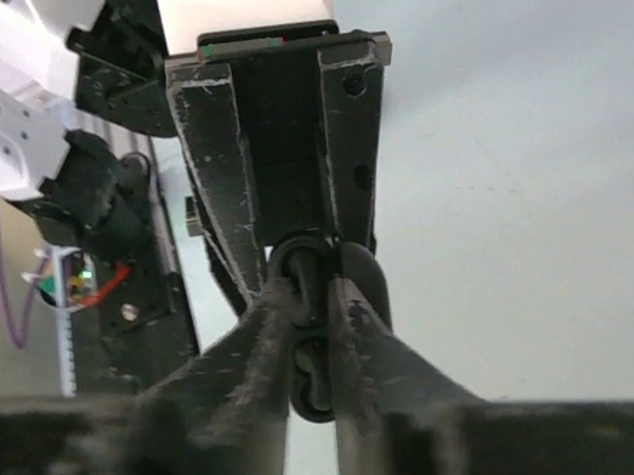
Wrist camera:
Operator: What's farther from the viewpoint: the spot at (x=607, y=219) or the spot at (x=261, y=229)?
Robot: The spot at (x=607, y=219)
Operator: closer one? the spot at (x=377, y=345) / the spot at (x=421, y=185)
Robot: The spot at (x=377, y=345)
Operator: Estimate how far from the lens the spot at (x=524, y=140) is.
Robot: 552 millimetres
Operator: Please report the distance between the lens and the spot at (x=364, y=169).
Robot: 215 millimetres
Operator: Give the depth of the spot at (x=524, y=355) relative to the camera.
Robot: 467 millimetres
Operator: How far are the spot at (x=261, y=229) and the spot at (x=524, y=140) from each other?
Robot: 402 millimetres
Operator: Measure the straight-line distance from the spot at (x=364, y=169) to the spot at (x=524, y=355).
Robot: 309 millimetres
